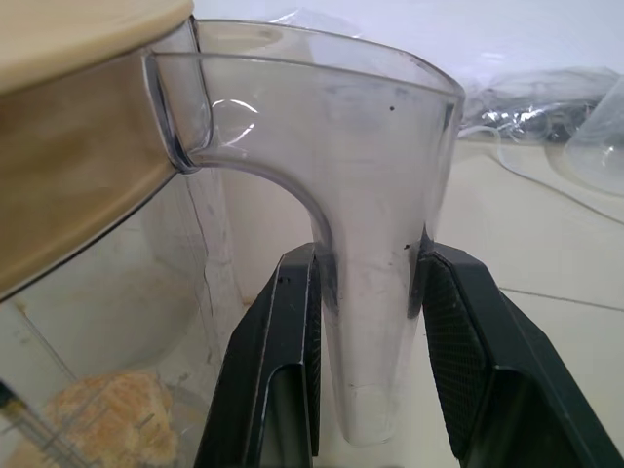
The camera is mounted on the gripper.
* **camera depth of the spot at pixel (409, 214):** 3.5 in
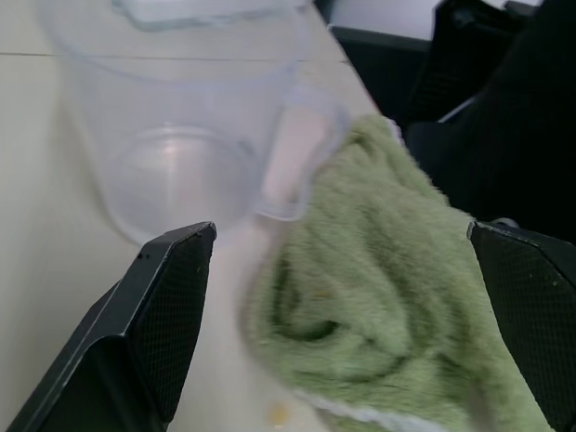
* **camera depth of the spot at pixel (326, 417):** 6.2 in
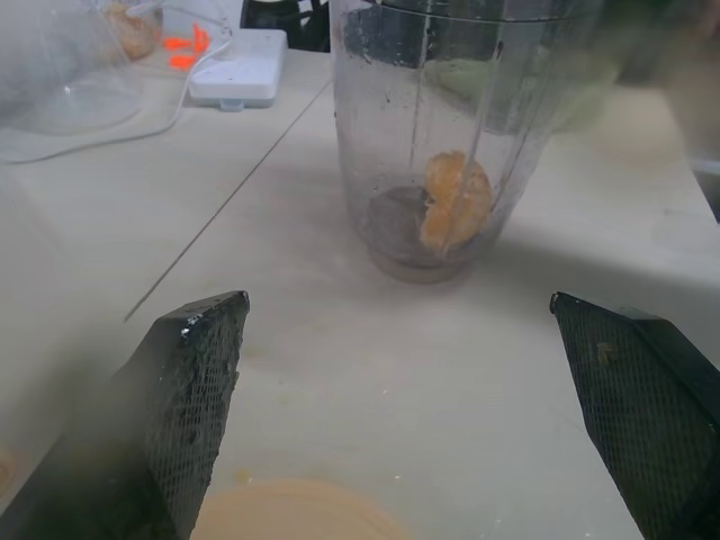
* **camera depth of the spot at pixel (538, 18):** 6.4 in
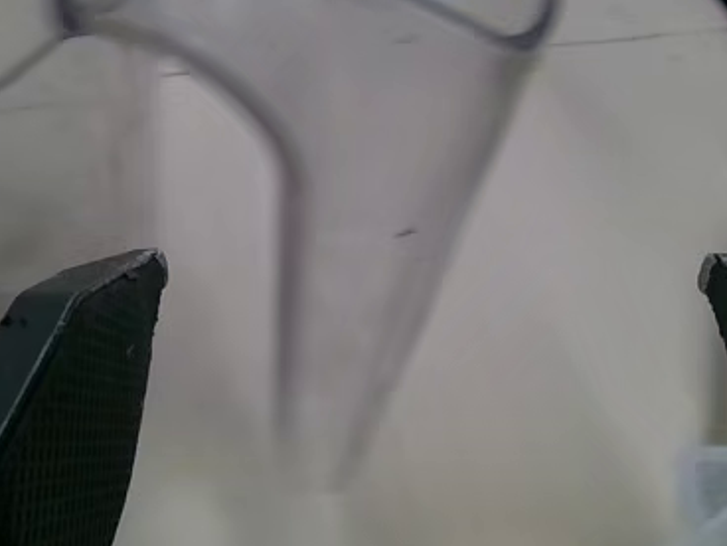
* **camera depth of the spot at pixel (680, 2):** 16.1 in
